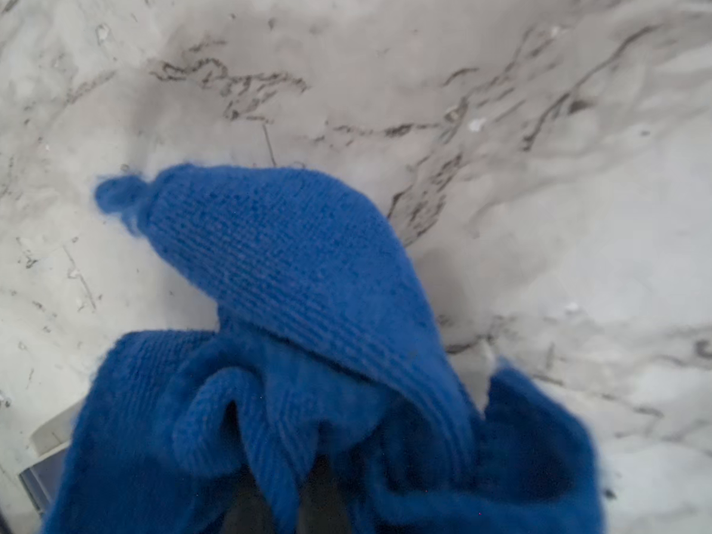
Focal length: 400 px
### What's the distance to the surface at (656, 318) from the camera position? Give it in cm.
~10.3 cm

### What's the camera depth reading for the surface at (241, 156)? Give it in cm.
~9.9 cm

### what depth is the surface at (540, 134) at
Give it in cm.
~9.5 cm

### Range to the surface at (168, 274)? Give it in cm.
~10.8 cm

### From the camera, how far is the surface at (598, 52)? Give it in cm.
~9.1 cm

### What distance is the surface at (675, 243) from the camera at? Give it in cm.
~9.9 cm

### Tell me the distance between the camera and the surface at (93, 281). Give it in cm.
~11.0 cm

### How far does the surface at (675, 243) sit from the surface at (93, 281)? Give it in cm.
~14.5 cm

